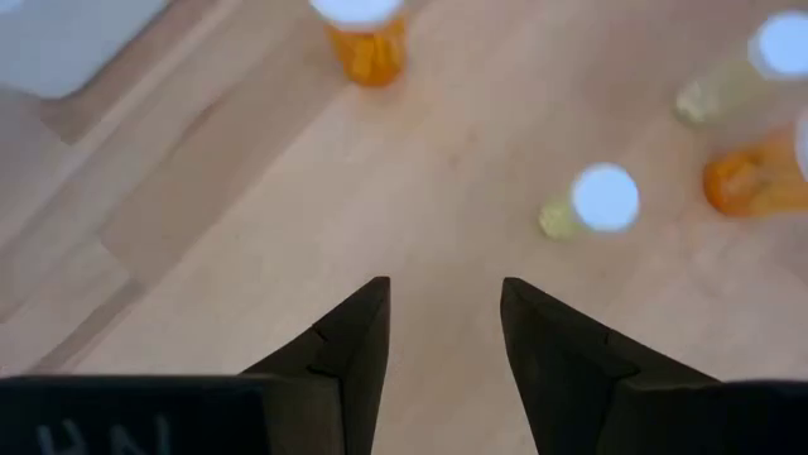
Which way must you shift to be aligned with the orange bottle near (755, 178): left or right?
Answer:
Right
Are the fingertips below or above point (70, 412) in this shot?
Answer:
Above
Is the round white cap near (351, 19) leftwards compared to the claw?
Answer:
Yep
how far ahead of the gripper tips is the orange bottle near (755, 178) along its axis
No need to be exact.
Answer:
4 in
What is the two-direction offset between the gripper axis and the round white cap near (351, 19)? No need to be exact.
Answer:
Left by 1 in and up by 3 in
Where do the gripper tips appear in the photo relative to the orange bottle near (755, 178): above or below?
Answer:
Below
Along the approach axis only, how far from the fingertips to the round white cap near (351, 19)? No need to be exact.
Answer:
4 in
